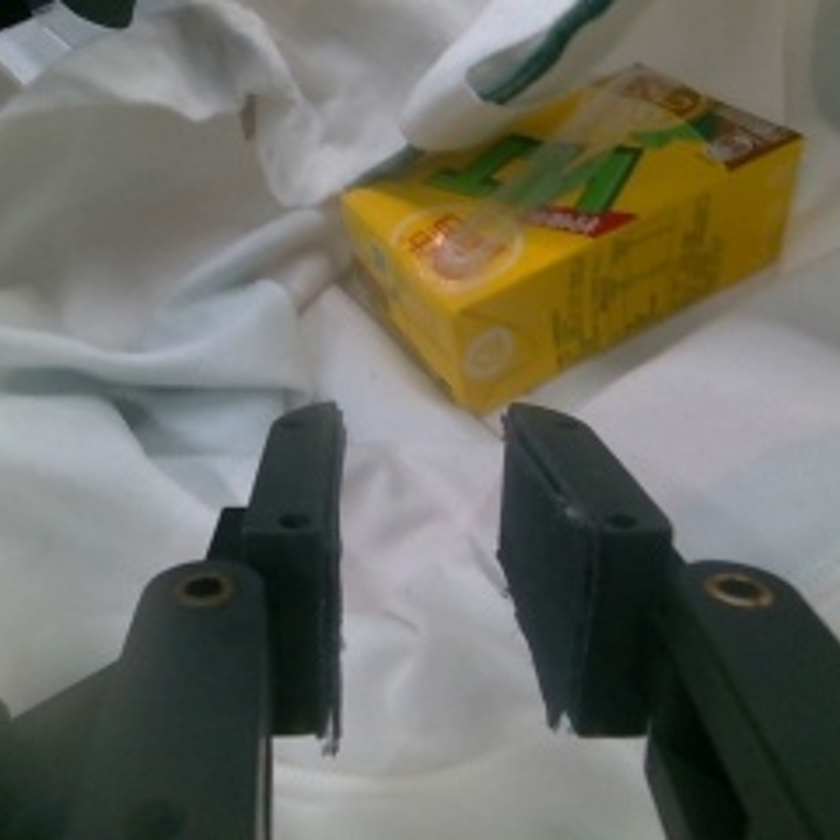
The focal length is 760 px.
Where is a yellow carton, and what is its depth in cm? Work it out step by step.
Pixel: (652, 204)
Endpoints: (378, 321), (772, 124)
Apparent size = sqrt((772 - 378)^2 + (321 - 124)^2) = 441 px
Actual size: about 11.5 cm
Depth = focal length * actual size / apparent size = 760 * 11.5 / 441 = 19.8 cm
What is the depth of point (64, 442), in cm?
16.5
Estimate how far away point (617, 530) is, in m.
0.071
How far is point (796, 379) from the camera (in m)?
0.160
